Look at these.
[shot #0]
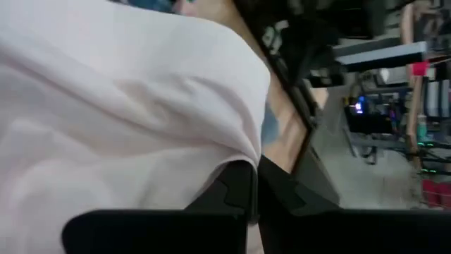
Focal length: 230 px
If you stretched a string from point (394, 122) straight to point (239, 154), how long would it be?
~334.9 centimetres.
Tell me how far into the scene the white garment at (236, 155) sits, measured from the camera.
~9.8 centimetres.
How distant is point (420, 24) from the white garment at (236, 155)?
~289.9 centimetres.
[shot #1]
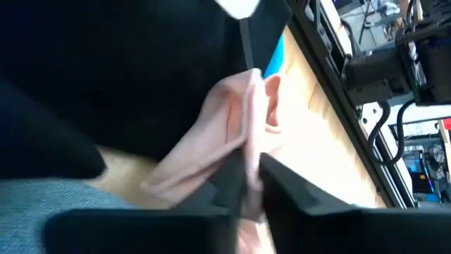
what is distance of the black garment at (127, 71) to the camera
~10.4 centimetres.
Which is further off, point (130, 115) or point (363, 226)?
Point (130, 115).
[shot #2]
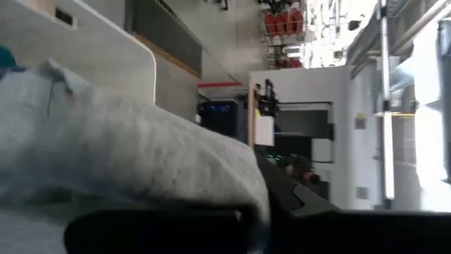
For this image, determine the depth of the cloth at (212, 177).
~6.3 centimetres.
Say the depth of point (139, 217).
~3.4 centimetres.
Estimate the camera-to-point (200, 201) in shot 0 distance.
~6.1 centimetres.
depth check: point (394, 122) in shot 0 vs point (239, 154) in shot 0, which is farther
Point (394, 122) in shot 0.
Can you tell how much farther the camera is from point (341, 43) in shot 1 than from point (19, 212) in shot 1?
~22.7 centimetres.
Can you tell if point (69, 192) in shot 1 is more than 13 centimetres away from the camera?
No.
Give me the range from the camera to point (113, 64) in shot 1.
~10.0 centimetres.
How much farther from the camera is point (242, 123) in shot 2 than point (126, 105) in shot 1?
282.0 centimetres.
